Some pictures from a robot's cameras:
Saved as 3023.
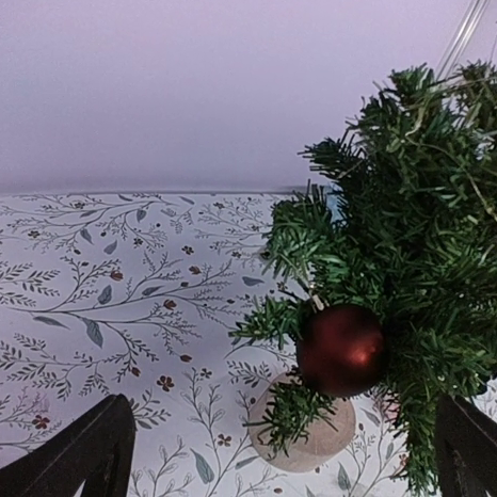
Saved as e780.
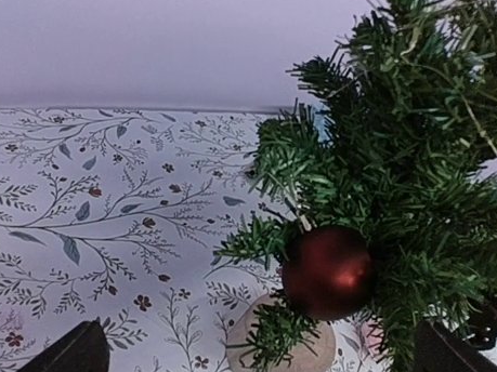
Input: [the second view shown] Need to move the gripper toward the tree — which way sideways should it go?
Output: Right.
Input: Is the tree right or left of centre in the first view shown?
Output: Right.
